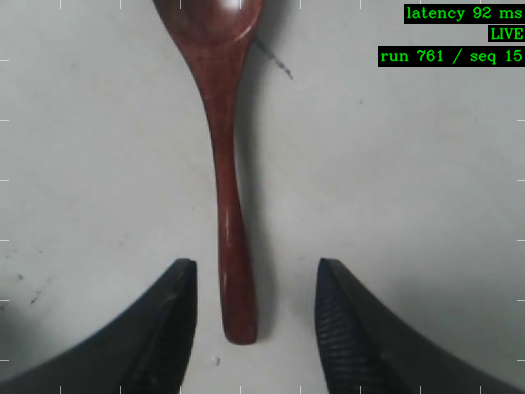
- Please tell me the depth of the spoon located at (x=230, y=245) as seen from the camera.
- 15.8 cm
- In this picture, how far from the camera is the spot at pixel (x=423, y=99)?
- 15.3 cm
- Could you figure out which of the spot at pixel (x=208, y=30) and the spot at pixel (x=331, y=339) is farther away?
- the spot at pixel (x=208, y=30)
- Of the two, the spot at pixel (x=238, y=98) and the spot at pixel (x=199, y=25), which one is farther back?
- the spot at pixel (x=238, y=98)
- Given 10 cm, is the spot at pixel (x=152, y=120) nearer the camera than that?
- no
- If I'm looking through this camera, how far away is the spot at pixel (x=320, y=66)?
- 14.8 cm
